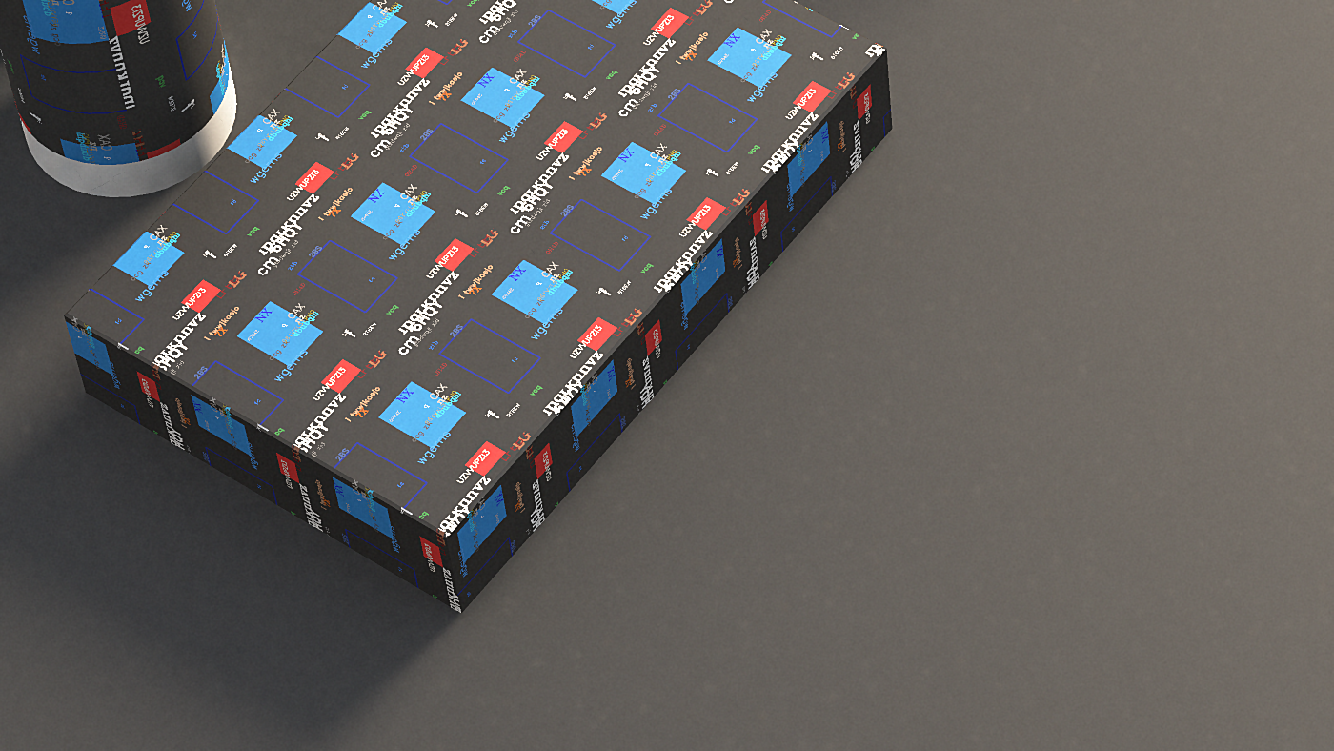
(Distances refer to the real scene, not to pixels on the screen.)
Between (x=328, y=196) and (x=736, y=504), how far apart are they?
14.5 cm

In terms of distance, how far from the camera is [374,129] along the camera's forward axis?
1.471 meters

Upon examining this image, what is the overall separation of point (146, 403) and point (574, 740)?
16.1 centimetres

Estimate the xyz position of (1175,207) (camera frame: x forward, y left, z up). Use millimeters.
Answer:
(1480, -144, 48)

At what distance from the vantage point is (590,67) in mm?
1479

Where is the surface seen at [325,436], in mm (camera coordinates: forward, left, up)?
(1408, 92, -17)

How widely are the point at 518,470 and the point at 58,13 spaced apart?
186 mm

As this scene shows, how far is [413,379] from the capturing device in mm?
1417

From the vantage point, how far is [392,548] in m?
1.413

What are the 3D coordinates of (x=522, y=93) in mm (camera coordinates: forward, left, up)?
(1475, 41, 80)

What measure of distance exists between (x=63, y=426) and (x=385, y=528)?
0.113 metres

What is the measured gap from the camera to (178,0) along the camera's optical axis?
4.803ft

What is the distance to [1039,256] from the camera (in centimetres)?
147.3

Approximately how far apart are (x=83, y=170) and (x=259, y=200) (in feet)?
0.236

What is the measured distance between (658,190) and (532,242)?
39mm

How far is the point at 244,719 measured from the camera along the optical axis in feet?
4.595

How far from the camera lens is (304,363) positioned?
1.424m

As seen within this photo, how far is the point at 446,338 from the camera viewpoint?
1.425 metres
